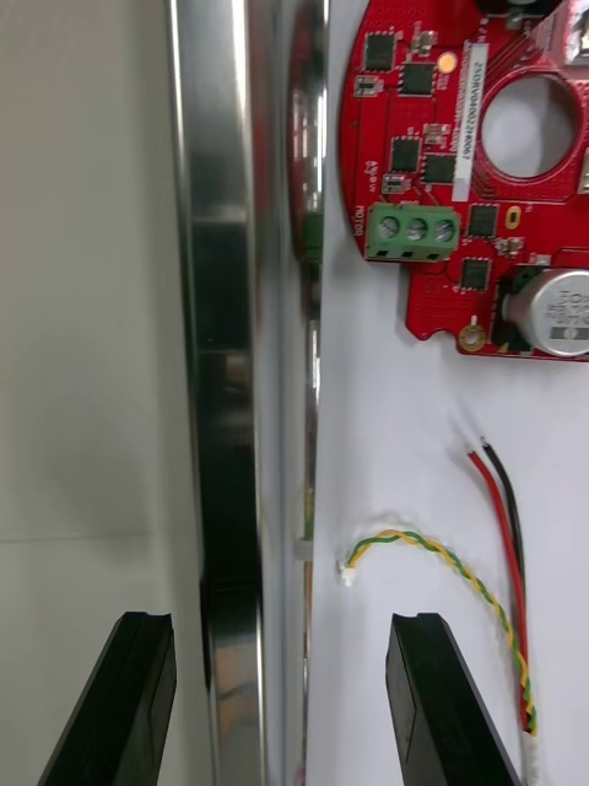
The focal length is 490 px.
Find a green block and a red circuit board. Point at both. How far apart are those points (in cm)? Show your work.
Green block: pixel (399, 233), depth ≈ 8.8 cm
Red circuit board: pixel (552, 219), depth ≈ 9.8 cm
Difference in the image plane ≈ 3.5 cm
Depth difference = 9.8 − 8.8 = 1.0 cm
Distance = √(difference in the image plane² + depth difference²) = √(3.5² + 1.0²) = 3.6 cm
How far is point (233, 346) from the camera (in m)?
0.076
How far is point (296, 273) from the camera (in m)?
0.100
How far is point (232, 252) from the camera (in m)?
0.072
